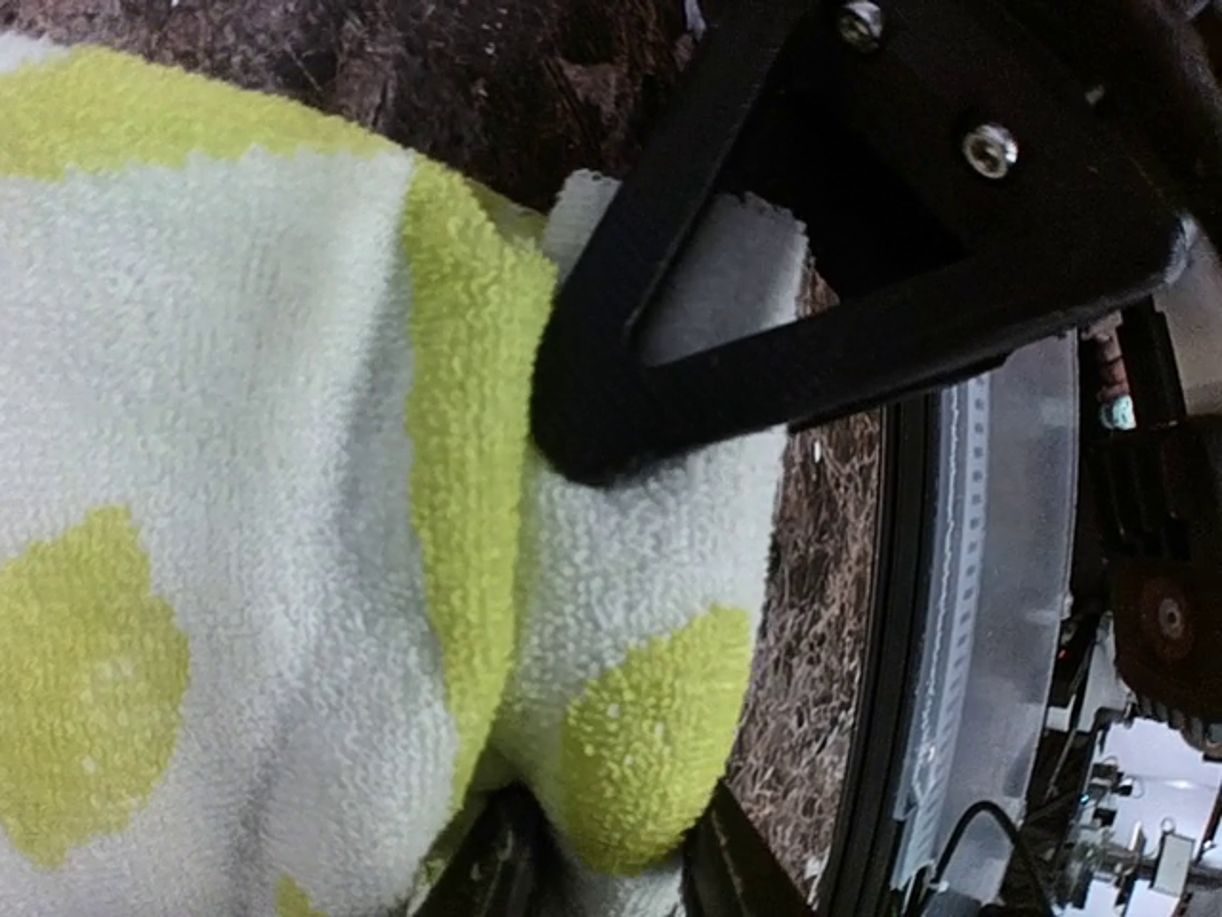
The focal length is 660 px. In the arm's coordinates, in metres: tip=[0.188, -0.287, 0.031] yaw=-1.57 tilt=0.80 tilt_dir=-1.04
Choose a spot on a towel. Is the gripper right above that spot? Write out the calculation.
Towel: pixel (312, 610)
Going straight down, the gripper lands at: (610, 808)
Error right in the picture: about -0.040 m
Error up in the picture: about 0.039 m
Picture right, in the arm's axes = (cos(yaw), sin(yaw)) = (cos(-1.57), sin(-1.57)) = (0.001, -1.000)
Picture up, in the arm's axes = (-sin(yaw), cos(yaw)) = (1.000, 0.001)
Move = error right * picture right + error up * picture up = -0.040 * (0.001, -1.000) + 0.039 * (1.000, 0.001) = (0.039, 0.040) m
New position = tip + move = (0.188, -0.287) + (0.039, 0.040) = (0.227, -0.247) m
Distance to move = sqrt(0.039^2 + 0.040^2) = 0.056 m
Lined up (within 0.02 m)? 0.056 >= 0.02, so no
